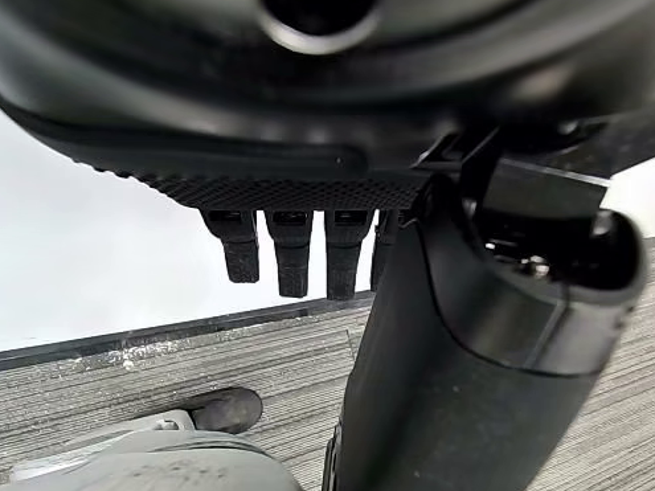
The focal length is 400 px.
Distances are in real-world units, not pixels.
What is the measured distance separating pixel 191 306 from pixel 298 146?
1.750ft

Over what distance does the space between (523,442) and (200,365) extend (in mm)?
542

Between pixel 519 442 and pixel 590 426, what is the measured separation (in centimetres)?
87.8

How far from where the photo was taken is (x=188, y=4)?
4.5 centimetres

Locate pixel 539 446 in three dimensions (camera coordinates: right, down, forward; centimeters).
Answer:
(3.3, 3.1, 6.1)

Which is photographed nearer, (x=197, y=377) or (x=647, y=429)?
(x=197, y=377)

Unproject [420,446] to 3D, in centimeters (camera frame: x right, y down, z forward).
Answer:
(1.6, 3.4, 6.5)

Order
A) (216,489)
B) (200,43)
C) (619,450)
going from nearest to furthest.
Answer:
(200,43) → (216,489) → (619,450)

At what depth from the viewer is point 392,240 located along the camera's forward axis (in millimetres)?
130

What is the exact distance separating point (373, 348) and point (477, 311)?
0.02 metres

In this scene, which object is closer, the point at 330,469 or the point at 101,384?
the point at 330,469

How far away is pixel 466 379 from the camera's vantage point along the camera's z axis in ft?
0.18

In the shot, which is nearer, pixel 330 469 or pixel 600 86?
pixel 600 86

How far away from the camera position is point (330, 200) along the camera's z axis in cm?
9.1

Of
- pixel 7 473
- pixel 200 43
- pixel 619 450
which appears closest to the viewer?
pixel 200 43

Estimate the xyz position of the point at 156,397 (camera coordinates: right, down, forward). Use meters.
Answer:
(-0.227, 0.202, 0.513)

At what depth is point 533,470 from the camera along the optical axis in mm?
64

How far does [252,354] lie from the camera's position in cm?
56.7

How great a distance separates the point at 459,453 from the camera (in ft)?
0.20

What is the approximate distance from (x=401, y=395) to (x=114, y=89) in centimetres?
5.9

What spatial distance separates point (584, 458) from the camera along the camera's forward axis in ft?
2.33

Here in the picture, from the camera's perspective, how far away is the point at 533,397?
0.06 m

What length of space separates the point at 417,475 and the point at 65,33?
80mm
